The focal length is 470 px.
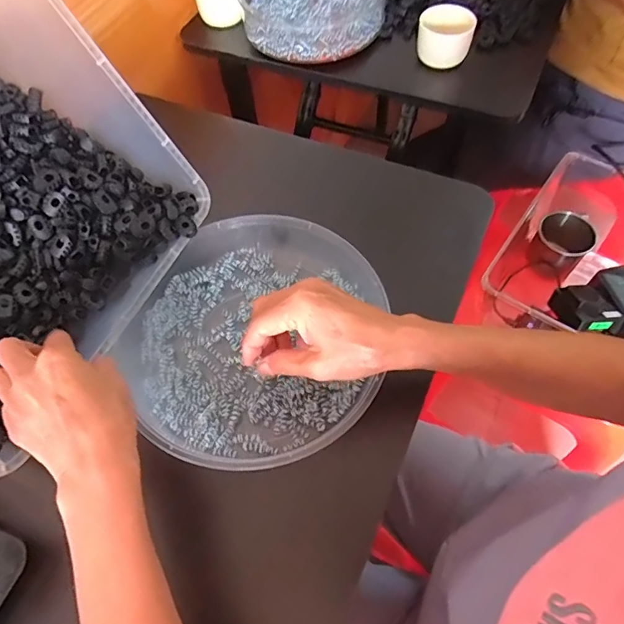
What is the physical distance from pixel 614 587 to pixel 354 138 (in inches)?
27.72

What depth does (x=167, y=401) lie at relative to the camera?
40.2cm

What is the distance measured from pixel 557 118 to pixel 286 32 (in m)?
0.500

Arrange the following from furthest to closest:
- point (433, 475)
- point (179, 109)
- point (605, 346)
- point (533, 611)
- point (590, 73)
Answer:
point (590, 73), point (179, 109), point (433, 475), point (605, 346), point (533, 611)

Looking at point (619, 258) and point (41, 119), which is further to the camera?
point (619, 258)

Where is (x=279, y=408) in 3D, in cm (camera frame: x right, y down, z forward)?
(-2.7, 8.1, 39.4)

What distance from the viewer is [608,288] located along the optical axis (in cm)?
71.3

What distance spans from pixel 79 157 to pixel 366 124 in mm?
485

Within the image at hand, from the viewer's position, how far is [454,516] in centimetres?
52.4

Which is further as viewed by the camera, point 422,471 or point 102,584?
point 422,471

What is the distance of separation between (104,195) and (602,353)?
0.428 m

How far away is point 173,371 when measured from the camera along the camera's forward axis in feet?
1.362

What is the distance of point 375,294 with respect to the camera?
41.6 centimetres

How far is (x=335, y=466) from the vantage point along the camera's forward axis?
1.590ft

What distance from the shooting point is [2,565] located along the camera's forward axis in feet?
1.043

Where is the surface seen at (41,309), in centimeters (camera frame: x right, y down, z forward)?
(-23.4, -0.2, 40.7)

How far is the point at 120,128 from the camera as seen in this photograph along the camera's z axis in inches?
16.40

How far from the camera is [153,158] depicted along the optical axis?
434 millimetres

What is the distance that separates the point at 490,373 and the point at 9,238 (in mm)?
407

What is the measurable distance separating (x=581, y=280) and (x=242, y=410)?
2.157ft

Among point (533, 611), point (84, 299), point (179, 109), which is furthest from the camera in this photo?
point (179, 109)

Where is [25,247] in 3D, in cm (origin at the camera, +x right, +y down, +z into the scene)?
(-24.7, -5.5, 40.5)

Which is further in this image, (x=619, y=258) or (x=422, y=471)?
(x=619, y=258)
